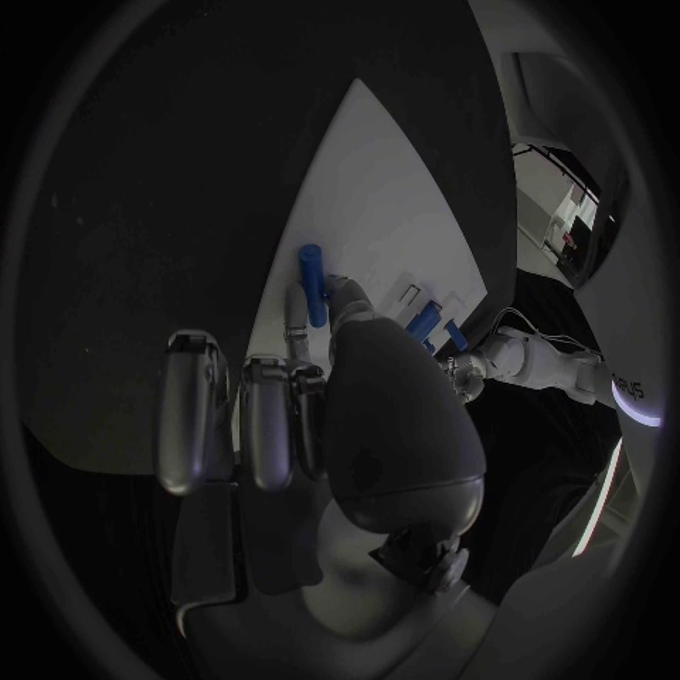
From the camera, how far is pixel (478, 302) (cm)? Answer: Roughly 30.6 cm.
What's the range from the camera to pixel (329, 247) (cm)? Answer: Roughly 11.5 cm from the viewpoint.
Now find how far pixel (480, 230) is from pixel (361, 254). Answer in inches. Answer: My estimate is 6.3 in.
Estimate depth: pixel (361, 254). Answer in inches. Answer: Somewhere near 5.0 in.
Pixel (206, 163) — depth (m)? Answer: About 0.061 m.
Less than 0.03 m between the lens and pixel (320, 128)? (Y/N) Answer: N
